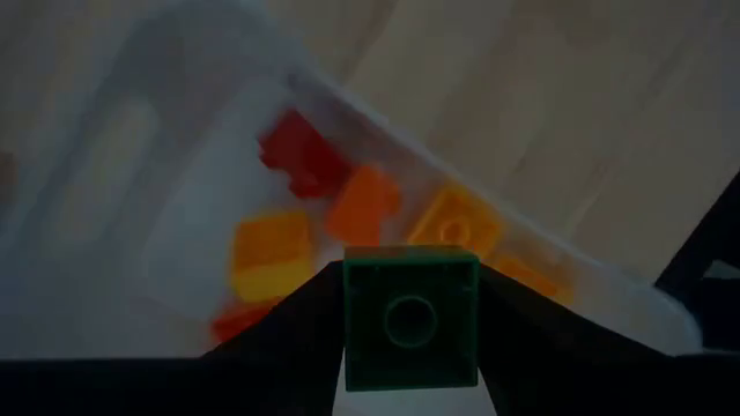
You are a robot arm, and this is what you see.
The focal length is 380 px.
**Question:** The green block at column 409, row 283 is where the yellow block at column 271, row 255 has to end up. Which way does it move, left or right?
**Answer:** Right.

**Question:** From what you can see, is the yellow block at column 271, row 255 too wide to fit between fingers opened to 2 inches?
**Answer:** No.

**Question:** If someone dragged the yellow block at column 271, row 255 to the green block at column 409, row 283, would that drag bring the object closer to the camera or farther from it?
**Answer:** Closer.

